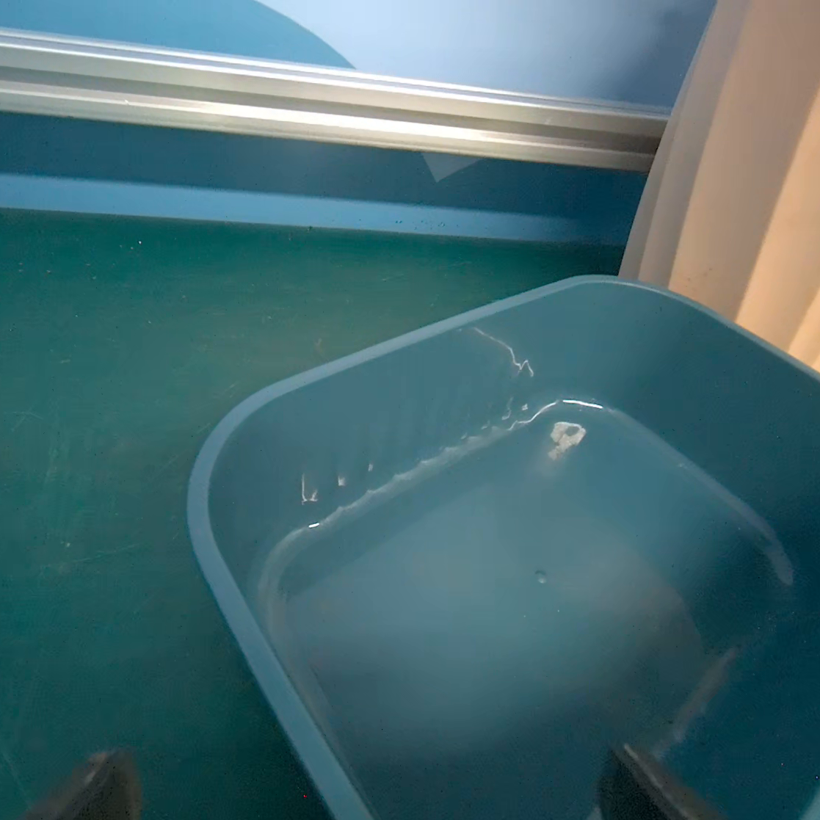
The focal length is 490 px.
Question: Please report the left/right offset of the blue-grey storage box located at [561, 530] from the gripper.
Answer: right: 80 millimetres

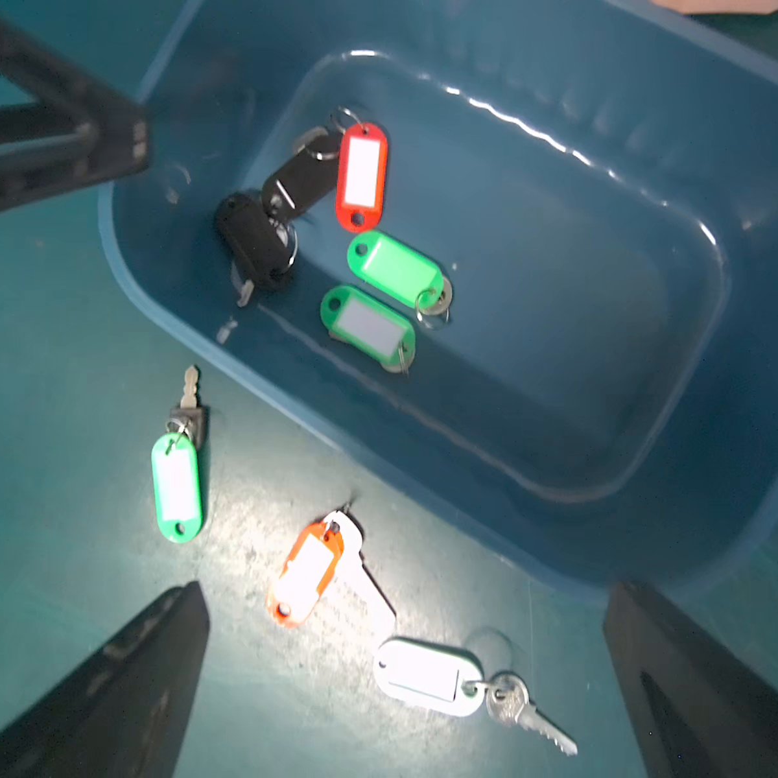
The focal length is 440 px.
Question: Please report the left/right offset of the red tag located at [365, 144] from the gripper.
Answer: left: 20 millimetres

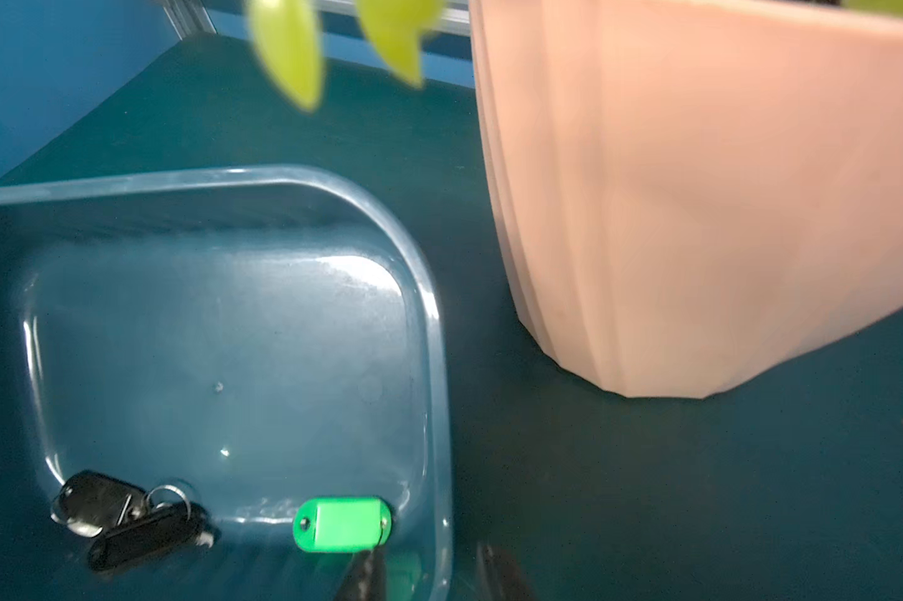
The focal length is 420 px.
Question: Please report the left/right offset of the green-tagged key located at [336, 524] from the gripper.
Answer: left: 44 millimetres

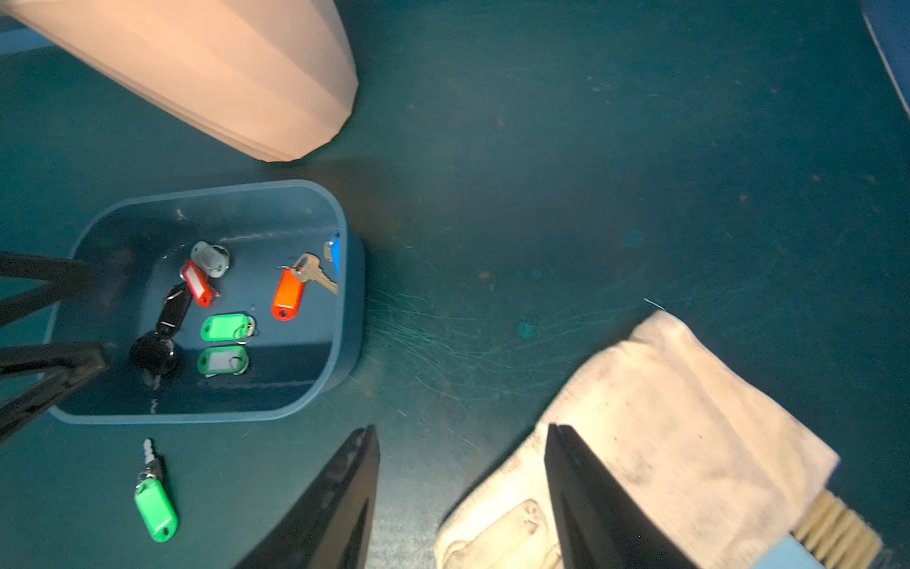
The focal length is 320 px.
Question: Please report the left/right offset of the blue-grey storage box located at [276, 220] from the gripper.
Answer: left: 173 millimetres

